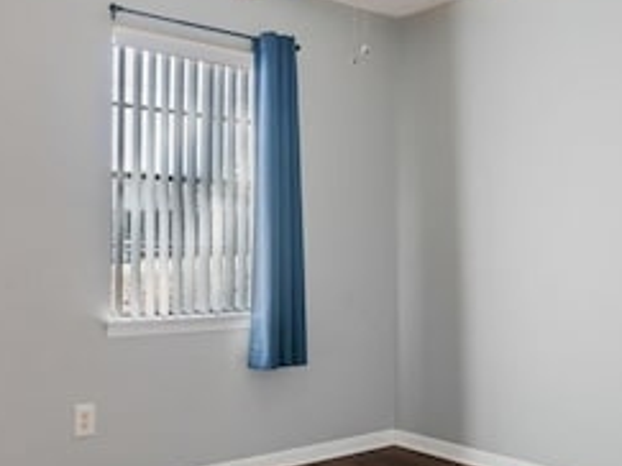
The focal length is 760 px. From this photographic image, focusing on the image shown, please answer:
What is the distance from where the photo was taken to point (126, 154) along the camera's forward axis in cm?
319

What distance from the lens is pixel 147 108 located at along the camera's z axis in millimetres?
3257

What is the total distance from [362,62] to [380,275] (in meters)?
1.13

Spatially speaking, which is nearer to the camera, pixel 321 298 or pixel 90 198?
pixel 90 198

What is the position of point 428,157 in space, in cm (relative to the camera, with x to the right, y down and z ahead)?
(62, -39, 399)

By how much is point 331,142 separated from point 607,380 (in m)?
1.74

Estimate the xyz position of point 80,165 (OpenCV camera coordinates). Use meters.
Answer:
(-0.91, -0.27, 3.04)

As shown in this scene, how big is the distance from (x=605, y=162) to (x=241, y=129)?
1613 mm

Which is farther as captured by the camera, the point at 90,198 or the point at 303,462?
the point at 303,462

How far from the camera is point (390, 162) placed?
4.14 m

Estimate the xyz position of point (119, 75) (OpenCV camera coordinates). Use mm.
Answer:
(-797, -650, 3196)

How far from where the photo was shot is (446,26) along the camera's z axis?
391 cm

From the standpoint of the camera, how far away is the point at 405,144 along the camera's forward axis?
13.5 ft

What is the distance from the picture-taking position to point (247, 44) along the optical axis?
357 cm

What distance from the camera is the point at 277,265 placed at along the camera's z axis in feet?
11.4

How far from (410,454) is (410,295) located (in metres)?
0.83

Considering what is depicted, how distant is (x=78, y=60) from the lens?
120 inches

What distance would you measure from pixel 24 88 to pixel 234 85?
0.98 m

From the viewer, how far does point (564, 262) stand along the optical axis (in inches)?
132

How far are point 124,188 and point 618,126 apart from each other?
2.07 m
